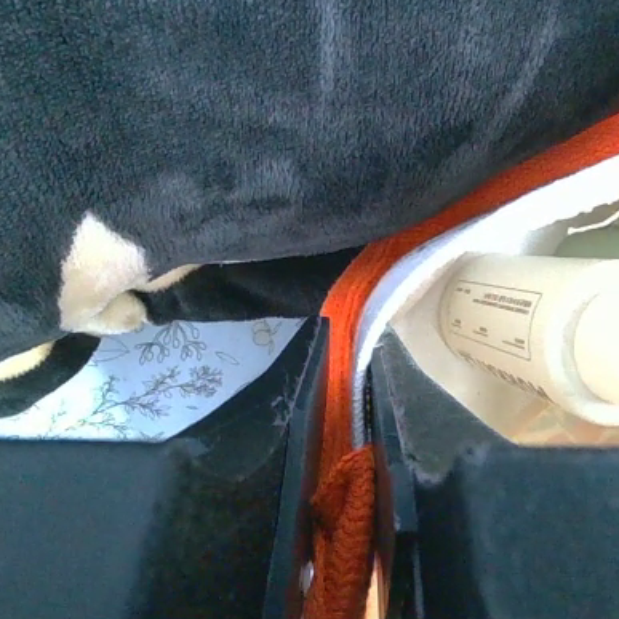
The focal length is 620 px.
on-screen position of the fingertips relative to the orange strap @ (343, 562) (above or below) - above
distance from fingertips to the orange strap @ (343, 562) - 6.1 centimetres
